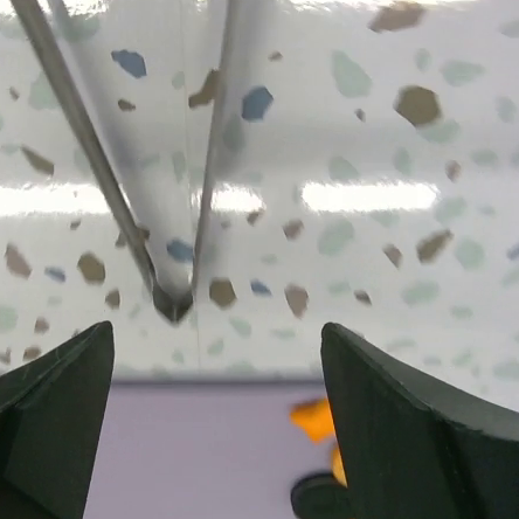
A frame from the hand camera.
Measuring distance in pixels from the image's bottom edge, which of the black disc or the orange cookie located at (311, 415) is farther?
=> the orange cookie
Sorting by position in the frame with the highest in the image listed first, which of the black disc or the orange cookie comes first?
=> the orange cookie
